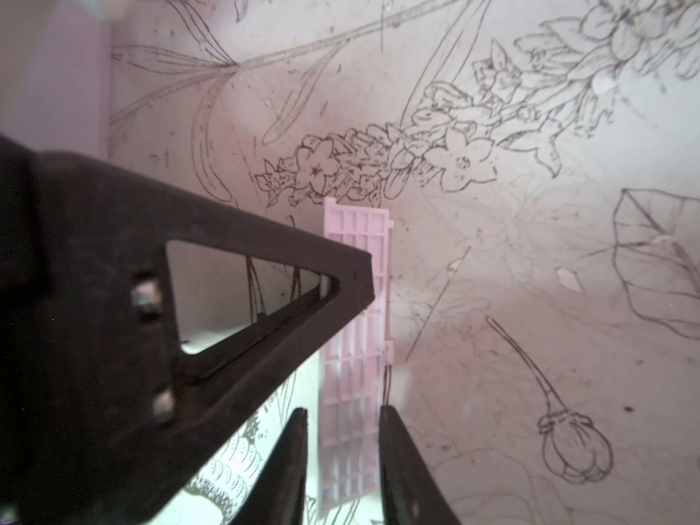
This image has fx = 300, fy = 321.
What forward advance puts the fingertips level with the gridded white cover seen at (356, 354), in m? Roughly 0.013 meters ahead of the tips.
